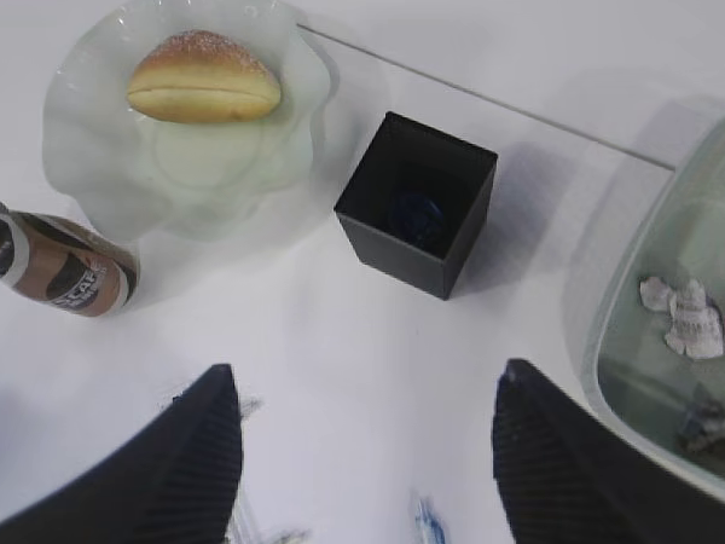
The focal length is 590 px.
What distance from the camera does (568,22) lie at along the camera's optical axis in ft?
1.530

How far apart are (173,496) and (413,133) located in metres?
0.295

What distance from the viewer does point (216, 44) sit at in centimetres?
43.6

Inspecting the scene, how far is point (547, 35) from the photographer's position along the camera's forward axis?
0.466 m

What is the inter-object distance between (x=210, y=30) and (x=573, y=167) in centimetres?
30.5

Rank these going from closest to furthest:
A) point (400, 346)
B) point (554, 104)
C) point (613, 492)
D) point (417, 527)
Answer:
point (613, 492) → point (417, 527) → point (400, 346) → point (554, 104)

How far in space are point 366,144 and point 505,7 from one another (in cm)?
16.2

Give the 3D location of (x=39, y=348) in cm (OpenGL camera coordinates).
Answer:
(-24.4, -5.8, -45.7)

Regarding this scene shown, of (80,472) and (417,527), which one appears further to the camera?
(80,472)

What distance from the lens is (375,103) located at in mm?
473

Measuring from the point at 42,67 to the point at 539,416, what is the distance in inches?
22.73

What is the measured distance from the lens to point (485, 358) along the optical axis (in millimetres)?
406

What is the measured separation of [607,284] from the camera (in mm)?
408

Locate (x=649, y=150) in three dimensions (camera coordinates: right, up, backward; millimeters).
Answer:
(208, 88, -429)

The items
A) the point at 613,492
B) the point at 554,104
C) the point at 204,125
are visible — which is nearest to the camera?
the point at 613,492

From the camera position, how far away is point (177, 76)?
1.421 feet

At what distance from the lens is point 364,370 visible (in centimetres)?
41.6

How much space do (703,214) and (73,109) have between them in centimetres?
46.9

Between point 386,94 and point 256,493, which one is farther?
point 386,94

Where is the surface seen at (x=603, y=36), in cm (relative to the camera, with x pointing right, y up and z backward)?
(18.8, 18.3, -45.9)

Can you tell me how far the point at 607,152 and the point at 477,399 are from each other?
0.667 feet

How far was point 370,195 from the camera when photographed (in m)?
0.378

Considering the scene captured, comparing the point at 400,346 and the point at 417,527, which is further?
the point at 400,346
